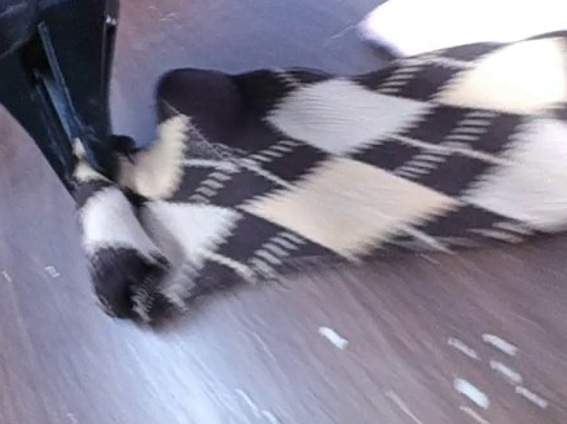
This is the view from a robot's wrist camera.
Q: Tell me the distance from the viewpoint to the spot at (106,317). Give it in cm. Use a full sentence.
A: The spot at (106,317) is at a depth of 14.8 cm.
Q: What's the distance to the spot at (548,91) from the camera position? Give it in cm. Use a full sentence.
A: From where the picture was taken, the spot at (548,91) is about 11.8 cm away.
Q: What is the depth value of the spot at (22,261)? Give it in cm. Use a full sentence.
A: The spot at (22,261) appears at a camera distance of 18.0 cm.
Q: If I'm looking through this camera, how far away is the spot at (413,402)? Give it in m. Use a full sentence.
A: Looking through the camera, the spot at (413,402) is about 0.104 m away.
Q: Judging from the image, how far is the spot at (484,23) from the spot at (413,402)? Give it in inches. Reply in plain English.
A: Straight-line distance, the spot at (484,23) to the spot at (413,402): 5.5 in.
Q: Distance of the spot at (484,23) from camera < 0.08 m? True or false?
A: False
